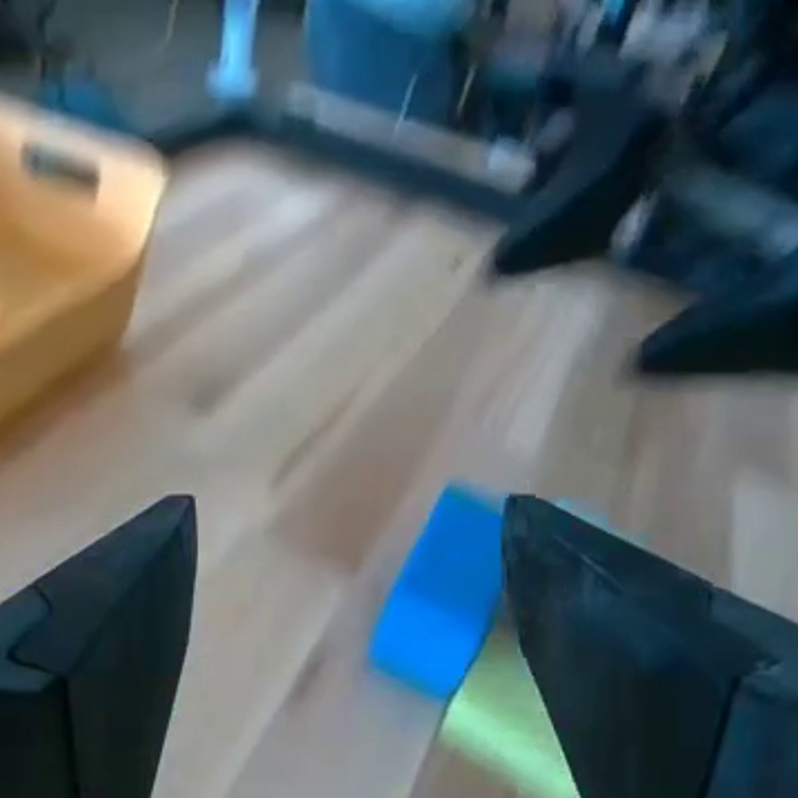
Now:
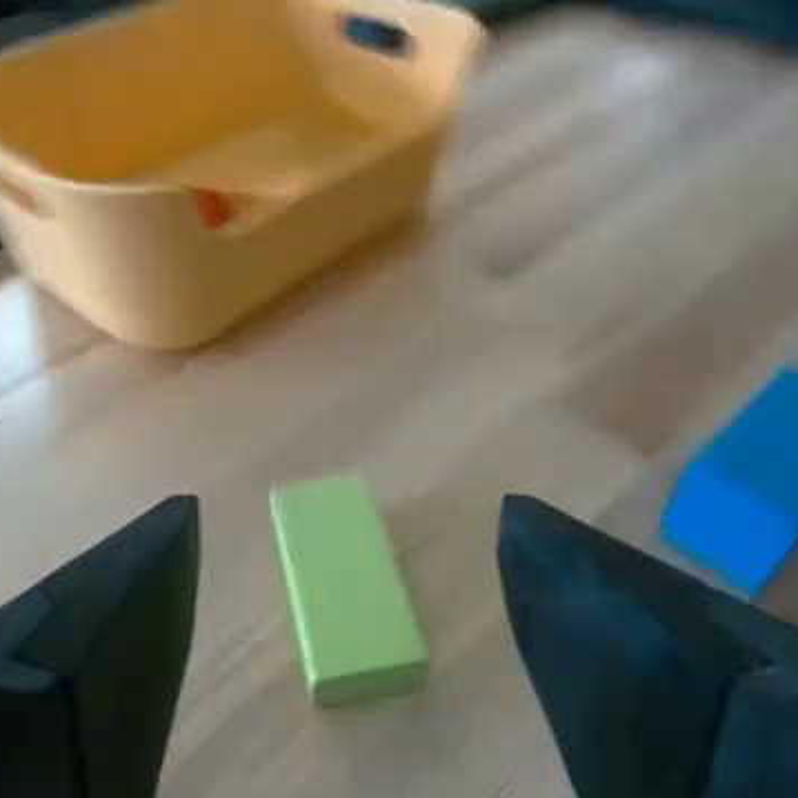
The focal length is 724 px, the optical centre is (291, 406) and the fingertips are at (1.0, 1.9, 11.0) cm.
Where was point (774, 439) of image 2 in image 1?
[449, 555]
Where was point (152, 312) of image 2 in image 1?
out of view
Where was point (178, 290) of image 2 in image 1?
out of view
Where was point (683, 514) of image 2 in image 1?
[388, 636]
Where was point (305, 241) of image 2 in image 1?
[3, 390]
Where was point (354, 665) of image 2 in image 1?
out of view
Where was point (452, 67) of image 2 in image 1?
[147, 215]
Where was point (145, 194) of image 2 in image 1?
out of view
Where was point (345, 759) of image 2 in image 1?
out of view
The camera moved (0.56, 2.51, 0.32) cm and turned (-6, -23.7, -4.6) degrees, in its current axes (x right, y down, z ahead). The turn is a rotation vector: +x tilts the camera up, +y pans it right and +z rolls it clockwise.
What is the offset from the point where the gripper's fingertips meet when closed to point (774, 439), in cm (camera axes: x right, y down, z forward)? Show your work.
Match in image 1: (449, 555)
Lens distortion: small
Corrected for the turn = (449, 555) rotated by (6, 23.7, 4.6) degrees = (797, 526)
Disparity in y = 526 - 439 = 87 px
Pixels from centre = 526 - 406 = 120 px
Depth = (focal length * move down - pixels from centre * move ahead) / disparity = (724 * 2.51 - 120 * 0.32) / 87 = (1817.24 - 38.4) / 87 = 1778.84 / 87 = 20.4 cm
Right of the camera ~ 13.8 cm
Down from the camera ~ 0.9 cm
From the fingertips = (right, down, depth) - fingertips = (13.8, 0.9, 20.4) - (1.0, 1.9, 11.0) = (12.8, -1.0, 9.4) cm
Would the fingertips close on that exact spot? no
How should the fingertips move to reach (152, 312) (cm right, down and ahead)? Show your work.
Match in image 1: out of view, so can't triangulate
Depth ~ 26.0 cm
Right of the camera = (x - centre x) * depth / focal length = (152 - 291) * 26.0 / 724 = -5.0 cm
Down from the camera = (y - centre y) * depth / focal length = (312 - 406) * 26.0 / 724 = -3.4 cm
From the fingertips = (right, down, depth) - fingertips = (-5.0, -3.4, 26.0) - (1.0, 1.9, 11.0) = (-6.0, -5.3, 15.0) cm
Would the fingertips close on that exact spot? no
